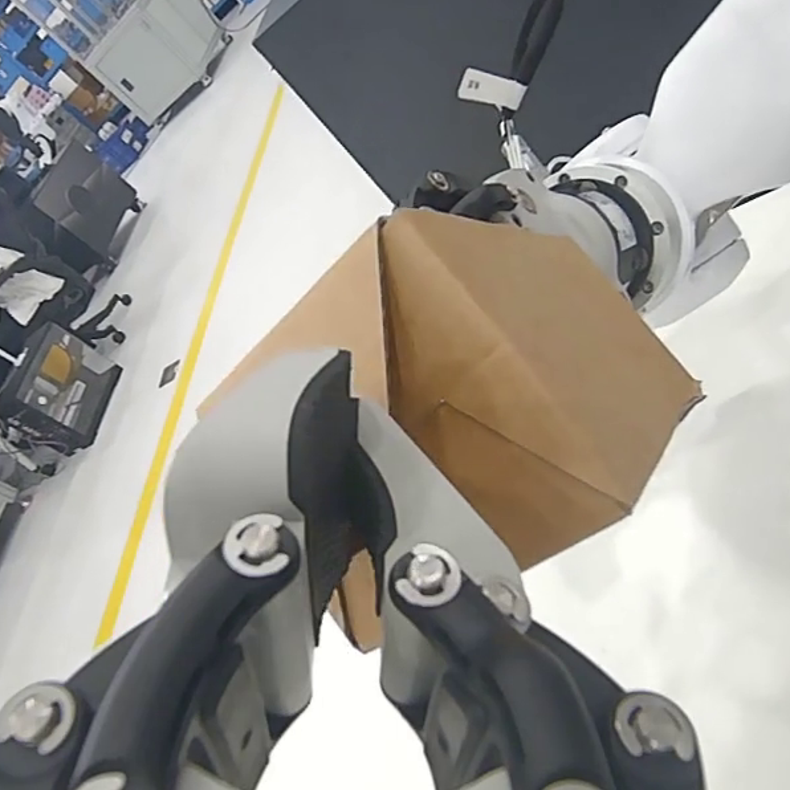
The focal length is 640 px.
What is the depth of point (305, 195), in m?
2.81
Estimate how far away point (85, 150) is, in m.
4.50
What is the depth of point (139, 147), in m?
5.74
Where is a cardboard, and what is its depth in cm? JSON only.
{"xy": [491, 339], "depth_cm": 13.4}
